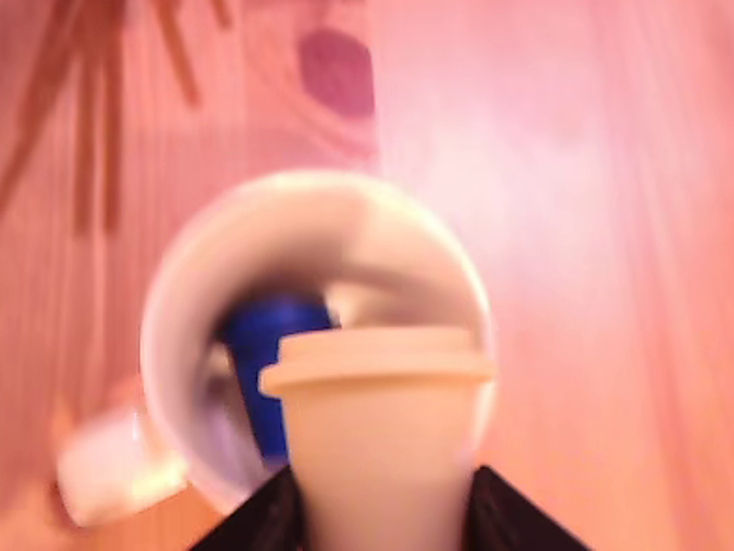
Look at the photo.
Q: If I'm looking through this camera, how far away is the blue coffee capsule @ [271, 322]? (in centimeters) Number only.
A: 23.2
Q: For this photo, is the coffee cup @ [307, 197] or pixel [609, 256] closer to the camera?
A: coffee cup @ [307, 197]
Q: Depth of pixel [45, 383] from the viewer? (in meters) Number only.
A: 0.262
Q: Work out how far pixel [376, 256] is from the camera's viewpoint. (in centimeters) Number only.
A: 22.2
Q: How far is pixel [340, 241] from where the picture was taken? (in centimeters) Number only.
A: 22.2
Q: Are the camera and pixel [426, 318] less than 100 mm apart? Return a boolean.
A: False
